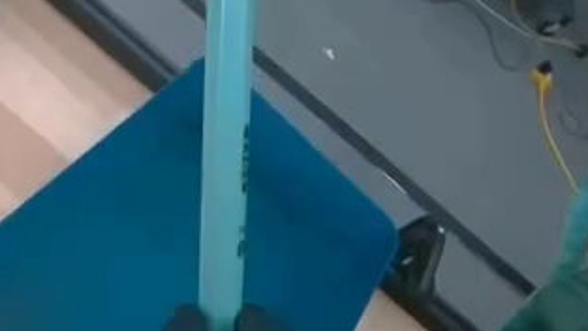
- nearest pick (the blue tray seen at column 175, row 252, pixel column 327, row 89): blue tray seen at column 175, row 252
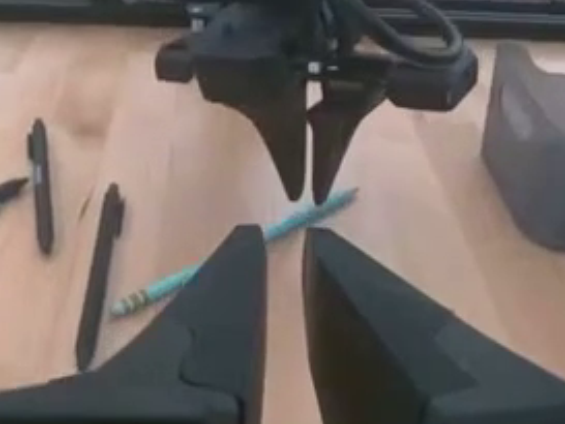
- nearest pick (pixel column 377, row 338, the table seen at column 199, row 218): pixel column 377, row 338
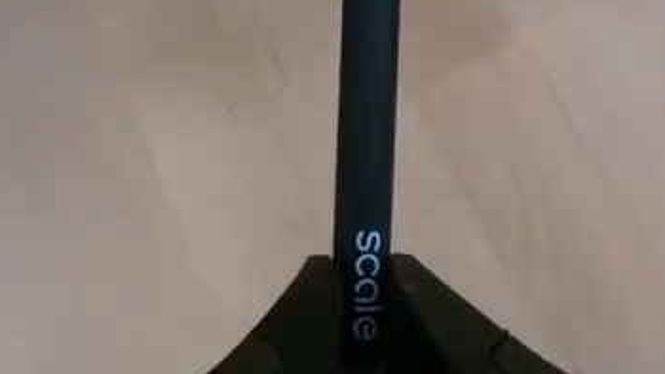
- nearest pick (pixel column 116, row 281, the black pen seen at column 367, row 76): black pen seen at column 367, row 76
